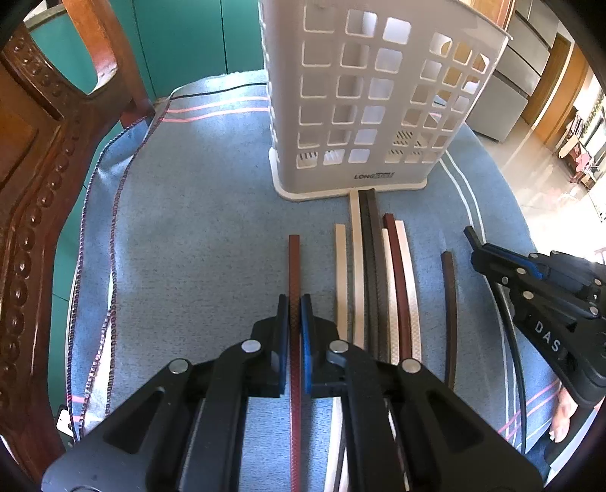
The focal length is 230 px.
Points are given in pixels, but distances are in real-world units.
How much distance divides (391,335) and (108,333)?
16.8 centimetres

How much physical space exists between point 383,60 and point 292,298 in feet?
0.434

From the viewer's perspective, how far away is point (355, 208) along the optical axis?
0.154 meters

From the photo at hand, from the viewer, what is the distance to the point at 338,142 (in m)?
0.123

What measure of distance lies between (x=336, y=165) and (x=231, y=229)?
7.9cm

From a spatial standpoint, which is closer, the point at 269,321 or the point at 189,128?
the point at 269,321

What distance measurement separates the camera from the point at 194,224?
142 mm

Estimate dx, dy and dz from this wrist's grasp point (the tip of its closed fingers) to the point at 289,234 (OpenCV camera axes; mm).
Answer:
(-2, -41, 17)

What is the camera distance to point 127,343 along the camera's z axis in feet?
0.320

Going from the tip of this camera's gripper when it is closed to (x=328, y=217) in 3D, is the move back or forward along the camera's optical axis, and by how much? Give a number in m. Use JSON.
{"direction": "forward", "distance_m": 0.025}

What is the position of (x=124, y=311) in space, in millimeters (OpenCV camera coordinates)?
(-99, 39, 106)

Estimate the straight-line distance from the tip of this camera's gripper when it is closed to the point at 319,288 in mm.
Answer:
19

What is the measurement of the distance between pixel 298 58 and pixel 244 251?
11.0 centimetres

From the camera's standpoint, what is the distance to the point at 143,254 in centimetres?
12.4

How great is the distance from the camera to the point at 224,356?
0.231 feet

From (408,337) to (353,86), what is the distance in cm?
13.8

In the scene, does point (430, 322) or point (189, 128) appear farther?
point (189, 128)

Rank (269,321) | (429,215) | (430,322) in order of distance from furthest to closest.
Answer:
(429,215) → (430,322) → (269,321)

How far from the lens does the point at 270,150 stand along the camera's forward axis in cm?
17.5

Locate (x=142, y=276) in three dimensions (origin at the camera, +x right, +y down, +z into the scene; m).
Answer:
(-0.091, 0.019, 0.118)

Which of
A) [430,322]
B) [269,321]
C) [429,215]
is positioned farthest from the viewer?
[429,215]

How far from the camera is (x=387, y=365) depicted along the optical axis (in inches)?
2.73

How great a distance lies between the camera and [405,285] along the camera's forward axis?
0.424ft

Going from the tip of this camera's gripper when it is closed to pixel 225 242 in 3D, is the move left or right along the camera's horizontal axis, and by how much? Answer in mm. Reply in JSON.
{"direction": "left", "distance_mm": 42}

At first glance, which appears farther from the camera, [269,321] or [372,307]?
[372,307]

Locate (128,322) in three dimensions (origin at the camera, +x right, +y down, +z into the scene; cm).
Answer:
(-9.5, 4.5, 10.4)

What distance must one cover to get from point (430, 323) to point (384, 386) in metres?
0.079
